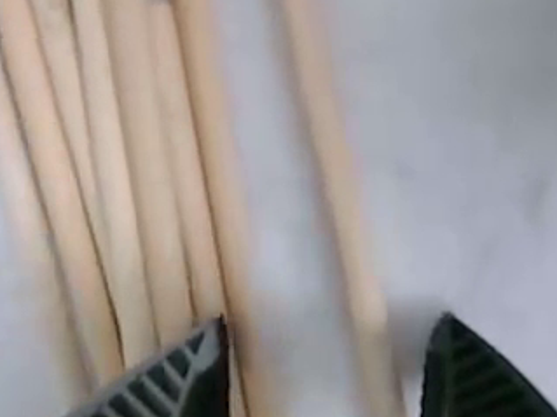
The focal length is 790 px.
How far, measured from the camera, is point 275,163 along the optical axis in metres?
0.129

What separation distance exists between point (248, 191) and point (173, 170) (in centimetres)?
1.3

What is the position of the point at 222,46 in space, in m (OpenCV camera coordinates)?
(-0.009, -0.025, 0.124)

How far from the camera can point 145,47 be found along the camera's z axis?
0.125m

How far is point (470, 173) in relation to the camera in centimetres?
12.4

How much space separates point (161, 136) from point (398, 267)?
45mm

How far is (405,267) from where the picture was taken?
0.431ft

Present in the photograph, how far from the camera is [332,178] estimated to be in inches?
4.98

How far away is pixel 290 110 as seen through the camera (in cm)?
12.6

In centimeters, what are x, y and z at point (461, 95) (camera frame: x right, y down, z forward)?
(2.8, -1.7, 12.1)

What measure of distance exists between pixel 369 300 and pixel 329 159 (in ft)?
0.083

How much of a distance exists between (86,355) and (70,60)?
0.178ft

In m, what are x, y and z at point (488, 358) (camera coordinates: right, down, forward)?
(0.030, 0.021, 0.112)

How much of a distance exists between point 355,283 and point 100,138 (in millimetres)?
49

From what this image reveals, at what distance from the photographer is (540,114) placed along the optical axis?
0.120 m

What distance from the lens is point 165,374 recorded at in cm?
11.5

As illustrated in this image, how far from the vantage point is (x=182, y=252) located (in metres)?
0.136
